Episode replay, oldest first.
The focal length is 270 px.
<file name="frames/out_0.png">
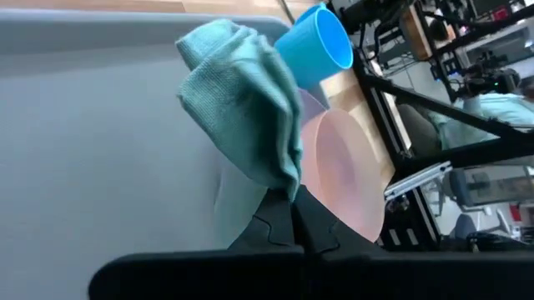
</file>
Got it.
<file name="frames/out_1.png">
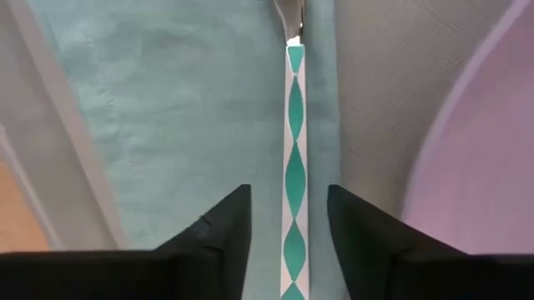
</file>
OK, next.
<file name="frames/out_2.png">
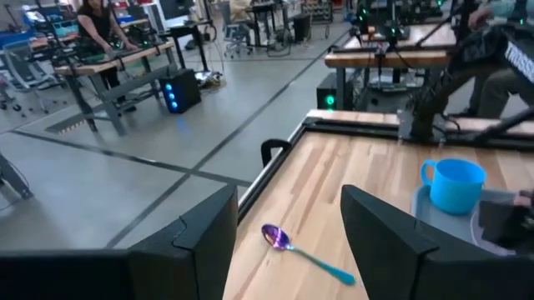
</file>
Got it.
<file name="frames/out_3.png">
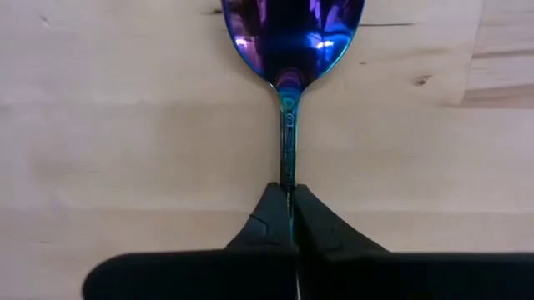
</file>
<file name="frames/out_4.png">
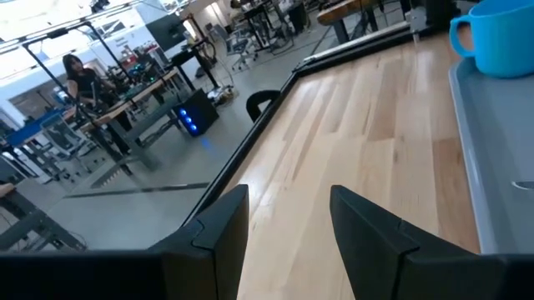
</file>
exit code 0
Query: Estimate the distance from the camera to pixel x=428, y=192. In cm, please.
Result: roughly 27.7cm
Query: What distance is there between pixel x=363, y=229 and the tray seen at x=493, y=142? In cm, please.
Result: roughly 29.4cm
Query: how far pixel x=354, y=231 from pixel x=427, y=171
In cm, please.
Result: roughly 26.3cm
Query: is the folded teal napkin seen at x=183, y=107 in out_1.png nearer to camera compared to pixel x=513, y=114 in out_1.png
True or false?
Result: false
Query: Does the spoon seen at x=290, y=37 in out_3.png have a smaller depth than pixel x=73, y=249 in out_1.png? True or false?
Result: true
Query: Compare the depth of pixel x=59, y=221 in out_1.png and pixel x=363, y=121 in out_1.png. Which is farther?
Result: pixel x=59, y=221 in out_1.png
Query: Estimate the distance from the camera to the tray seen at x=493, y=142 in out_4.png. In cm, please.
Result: roughly 28.2cm
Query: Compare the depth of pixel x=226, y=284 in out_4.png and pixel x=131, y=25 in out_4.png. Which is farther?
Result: pixel x=131, y=25 in out_4.png
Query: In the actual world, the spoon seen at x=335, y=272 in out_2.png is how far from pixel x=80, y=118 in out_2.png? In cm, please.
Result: roughly 423.2cm
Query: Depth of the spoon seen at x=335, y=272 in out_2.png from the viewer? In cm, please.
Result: roughly 49.1cm
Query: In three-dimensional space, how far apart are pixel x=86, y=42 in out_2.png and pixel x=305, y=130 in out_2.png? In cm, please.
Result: roughly 313.2cm
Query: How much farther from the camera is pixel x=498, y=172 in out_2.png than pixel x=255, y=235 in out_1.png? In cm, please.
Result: 51.5cm
